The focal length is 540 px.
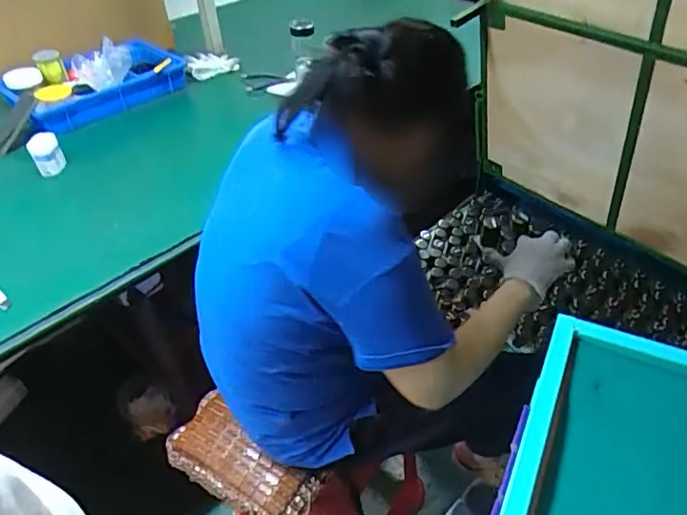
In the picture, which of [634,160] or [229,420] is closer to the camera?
[229,420]

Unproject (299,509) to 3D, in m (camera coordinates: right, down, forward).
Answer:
(-0.075, 0.434, 0.929)

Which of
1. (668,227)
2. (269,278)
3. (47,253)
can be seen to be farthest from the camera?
(668,227)

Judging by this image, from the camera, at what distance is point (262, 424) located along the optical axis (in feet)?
2.911

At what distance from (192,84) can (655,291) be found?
151.9 centimetres

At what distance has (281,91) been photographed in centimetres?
168.1

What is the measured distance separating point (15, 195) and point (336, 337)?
102.9cm

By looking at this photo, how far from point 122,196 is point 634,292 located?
132.1 cm

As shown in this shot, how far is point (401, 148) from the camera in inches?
34.31

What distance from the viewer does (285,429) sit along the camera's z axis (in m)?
0.872

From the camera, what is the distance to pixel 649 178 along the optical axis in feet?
4.500

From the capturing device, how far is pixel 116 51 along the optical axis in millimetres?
1585

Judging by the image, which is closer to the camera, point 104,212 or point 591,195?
point 104,212

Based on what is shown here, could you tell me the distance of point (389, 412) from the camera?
87.8 centimetres

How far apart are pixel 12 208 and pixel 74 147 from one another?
211mm

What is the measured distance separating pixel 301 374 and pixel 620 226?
1108 mm

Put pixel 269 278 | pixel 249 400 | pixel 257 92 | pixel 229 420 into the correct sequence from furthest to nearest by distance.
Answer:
1. pixel 257 92
2. pixel 229 420
3. pixel 249 400
4. pixel 269 278

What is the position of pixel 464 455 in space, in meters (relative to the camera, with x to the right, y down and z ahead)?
(0.277, 0.453, 1.217)

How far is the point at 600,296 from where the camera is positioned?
1.390 meters

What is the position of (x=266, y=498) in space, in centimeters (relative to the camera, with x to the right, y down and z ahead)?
(-13.1, 41.5, 93.4)

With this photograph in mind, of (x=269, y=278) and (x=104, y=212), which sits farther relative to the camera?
(x=104, y=212)

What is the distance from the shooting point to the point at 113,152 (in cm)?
147.7

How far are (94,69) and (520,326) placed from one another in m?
1.385
